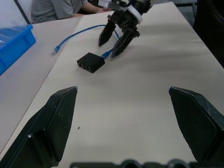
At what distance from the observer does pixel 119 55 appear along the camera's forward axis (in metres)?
0.356

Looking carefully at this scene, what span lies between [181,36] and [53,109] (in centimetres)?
40.6

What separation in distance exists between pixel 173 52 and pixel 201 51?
63 mm

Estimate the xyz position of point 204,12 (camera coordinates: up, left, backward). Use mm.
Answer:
(380, -484, -710)

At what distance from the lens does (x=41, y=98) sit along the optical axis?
301mm

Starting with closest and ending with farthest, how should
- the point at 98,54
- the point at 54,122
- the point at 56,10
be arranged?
the point at 54,122, the point at 98,54, the point at 56,10

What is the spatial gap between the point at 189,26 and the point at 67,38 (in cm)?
40.2

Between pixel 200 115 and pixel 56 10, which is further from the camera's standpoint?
pixel 56 10

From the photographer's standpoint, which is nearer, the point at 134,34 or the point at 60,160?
the point at 60,160

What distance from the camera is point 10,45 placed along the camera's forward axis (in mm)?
414

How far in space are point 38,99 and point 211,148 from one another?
314 mm

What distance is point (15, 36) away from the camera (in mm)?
433

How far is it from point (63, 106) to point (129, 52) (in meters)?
0.306

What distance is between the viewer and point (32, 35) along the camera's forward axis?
1.640 ft

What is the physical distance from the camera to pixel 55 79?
1.116 ft

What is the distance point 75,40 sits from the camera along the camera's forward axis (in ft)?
1.540

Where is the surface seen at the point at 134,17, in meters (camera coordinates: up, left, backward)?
(0.151, -0.050, -0.305)

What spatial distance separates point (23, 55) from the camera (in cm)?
47.1

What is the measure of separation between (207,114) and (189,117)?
0.014 m

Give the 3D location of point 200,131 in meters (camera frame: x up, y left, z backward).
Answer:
(-0.023, -0.045, -0.069)

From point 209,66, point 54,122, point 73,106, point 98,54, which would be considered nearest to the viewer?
point 54,122

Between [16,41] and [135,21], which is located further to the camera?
[16,41]

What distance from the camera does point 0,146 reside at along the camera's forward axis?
9.31 inches
